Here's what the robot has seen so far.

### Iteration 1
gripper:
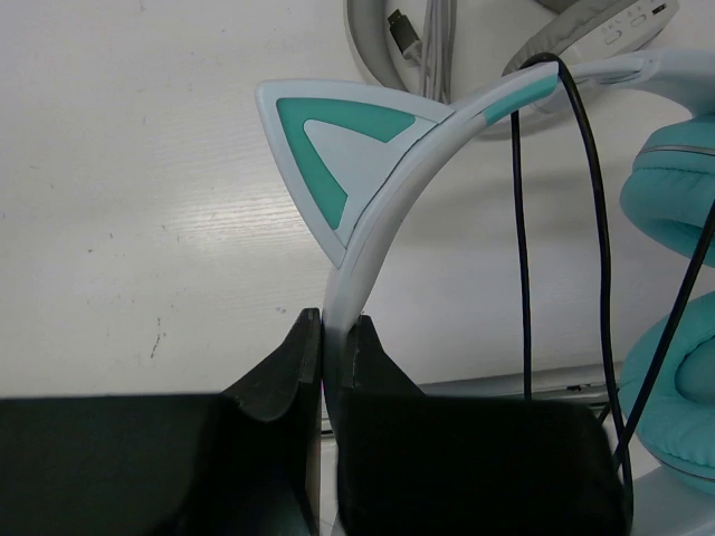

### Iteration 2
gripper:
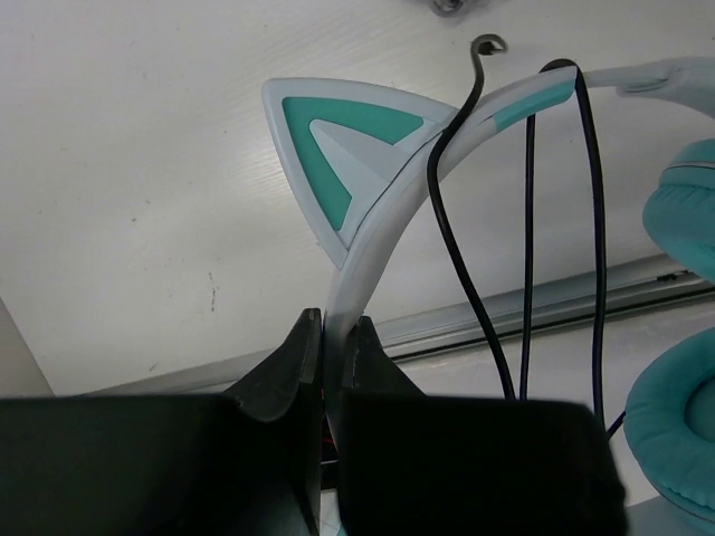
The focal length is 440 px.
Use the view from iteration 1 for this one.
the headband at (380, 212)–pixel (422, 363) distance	12 inches
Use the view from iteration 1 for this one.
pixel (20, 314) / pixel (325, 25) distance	15 inches

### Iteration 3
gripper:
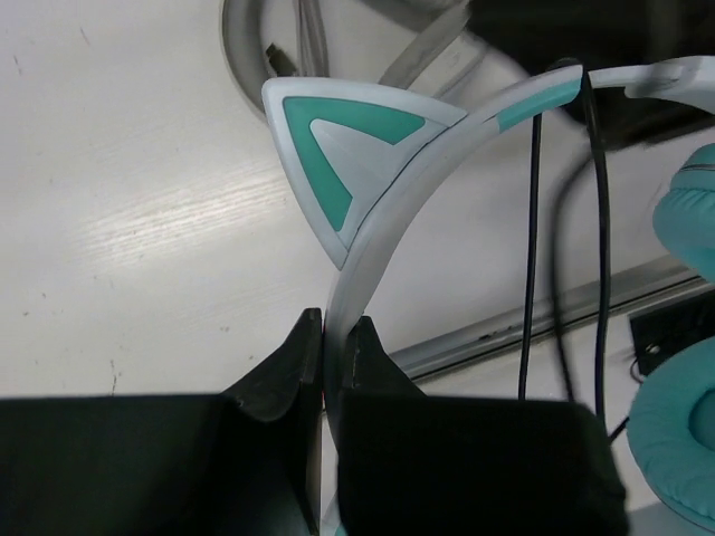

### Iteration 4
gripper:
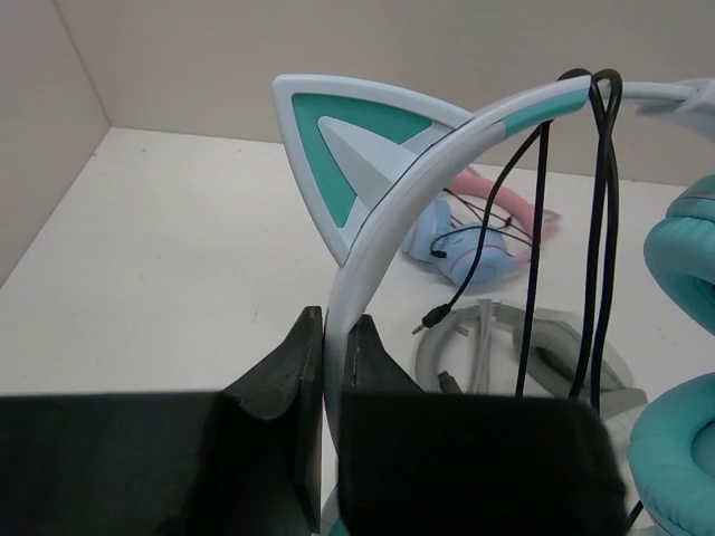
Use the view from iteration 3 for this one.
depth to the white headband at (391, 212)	5 inches
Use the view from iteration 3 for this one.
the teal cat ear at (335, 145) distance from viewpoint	5 inches
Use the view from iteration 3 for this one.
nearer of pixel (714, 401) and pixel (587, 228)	pixel (714, 401)
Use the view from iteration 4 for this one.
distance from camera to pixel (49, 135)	23 inches
